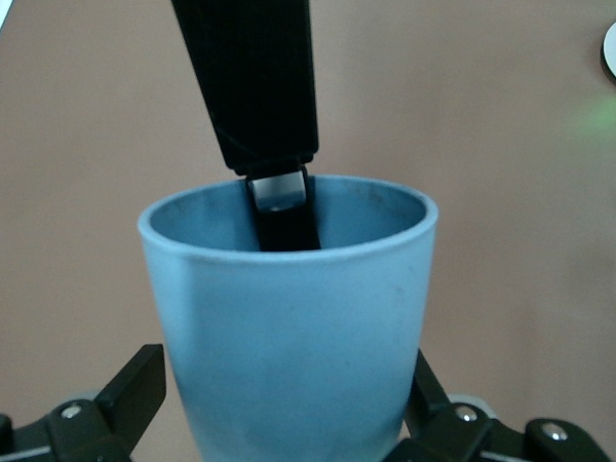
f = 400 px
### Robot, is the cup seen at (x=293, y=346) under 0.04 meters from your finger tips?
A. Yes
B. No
B

